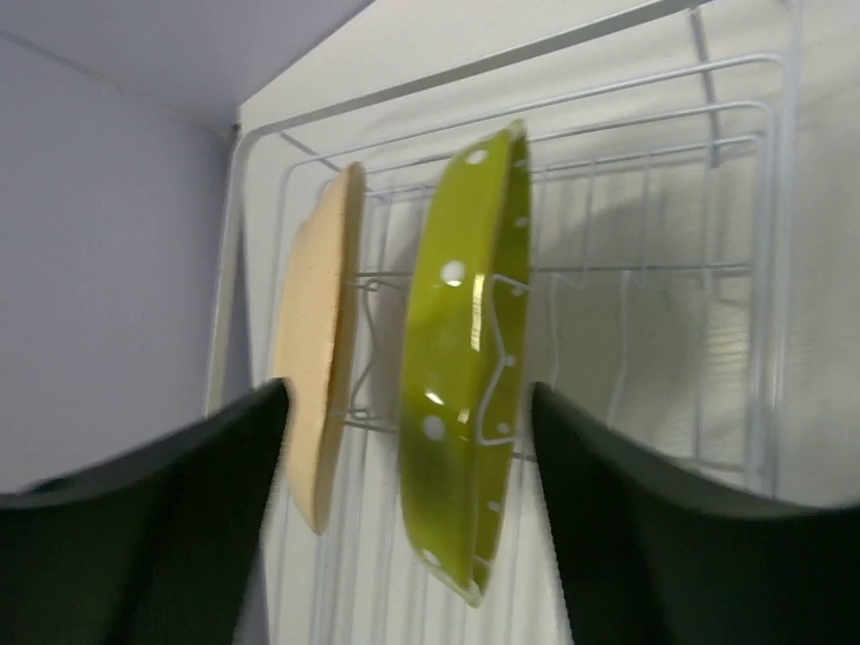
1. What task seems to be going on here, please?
Handling dishes in a rack
2. what's the side-to-side gap from the fingers to the cream plate @ column 320, row 364
[cm] Answer in a sentence.
Taken left-right from the claw, the cream plate @ column 320, row 364 is located 3.8 cm to the left.
3. from the fingertips, is the yellow-green plate @ column 470, row 364 under 1 cm away
nope
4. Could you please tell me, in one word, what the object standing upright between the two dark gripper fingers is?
Plate
5. How much more must the gripper move forward for its fingers to be level with the cream plate @ column 320, row 364? [cm] Answer in a sentence.
Along the gripper's pointing direction, the cream plate @ column 320, row 364 lies ahead of the fingertips by 4.3 cm.
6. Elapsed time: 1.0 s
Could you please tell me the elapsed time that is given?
1.0 s
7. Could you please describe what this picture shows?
Two dark, blurry gripper fingers are on either side of a green plate with white dots, which stands in a white wire rack beside a cream plate.
